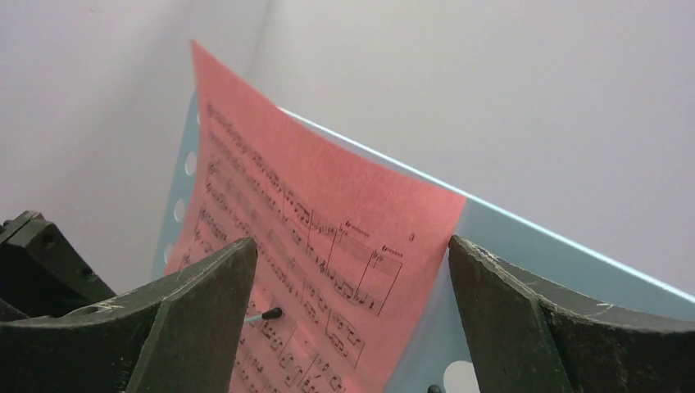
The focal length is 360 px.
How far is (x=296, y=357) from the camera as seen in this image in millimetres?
204

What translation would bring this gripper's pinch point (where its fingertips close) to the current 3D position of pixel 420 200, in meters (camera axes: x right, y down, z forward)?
(0.029, -0.027, 0.001)

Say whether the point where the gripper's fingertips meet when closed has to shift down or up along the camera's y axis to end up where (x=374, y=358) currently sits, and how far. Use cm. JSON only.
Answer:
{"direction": "down", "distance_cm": 4.8}

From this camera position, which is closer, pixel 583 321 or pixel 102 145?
pixel 583 321

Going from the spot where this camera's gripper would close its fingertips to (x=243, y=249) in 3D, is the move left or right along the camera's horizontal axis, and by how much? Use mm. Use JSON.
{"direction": "left", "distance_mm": 39}

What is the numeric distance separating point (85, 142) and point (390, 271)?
0.67m

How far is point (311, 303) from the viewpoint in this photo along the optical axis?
0.637 ft

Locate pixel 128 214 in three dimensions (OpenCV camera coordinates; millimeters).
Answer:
(-456, 26, 712)

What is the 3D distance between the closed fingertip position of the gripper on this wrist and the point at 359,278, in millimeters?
24

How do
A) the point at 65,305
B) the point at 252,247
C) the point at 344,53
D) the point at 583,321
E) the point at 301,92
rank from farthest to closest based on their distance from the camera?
the point at 301,92
the point at 344,53
the point at 65,305
the point at 252,247
the point at 583,321

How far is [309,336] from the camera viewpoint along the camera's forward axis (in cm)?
19.8

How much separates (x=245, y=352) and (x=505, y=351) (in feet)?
0.63

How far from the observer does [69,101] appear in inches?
22.33

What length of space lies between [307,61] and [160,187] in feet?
1.32

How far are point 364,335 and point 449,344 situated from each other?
1.70 inches

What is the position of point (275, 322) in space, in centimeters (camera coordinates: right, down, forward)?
(-4.8, 7.5, 21.8)

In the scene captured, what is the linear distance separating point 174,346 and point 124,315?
18 millimetres

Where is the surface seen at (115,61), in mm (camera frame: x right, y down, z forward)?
(-401, -234, 590)

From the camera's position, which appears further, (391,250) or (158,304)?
(391,250)

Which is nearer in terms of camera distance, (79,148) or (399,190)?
(399,190)

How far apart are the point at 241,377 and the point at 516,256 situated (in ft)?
0.66

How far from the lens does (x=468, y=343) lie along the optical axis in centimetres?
12.6

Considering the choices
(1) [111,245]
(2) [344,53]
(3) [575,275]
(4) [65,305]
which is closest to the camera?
(3) [575,275]

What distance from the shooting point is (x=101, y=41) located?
56.6 centimetres

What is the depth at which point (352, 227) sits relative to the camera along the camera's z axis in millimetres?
169

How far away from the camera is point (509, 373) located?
0.09 m

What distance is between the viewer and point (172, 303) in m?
0.08
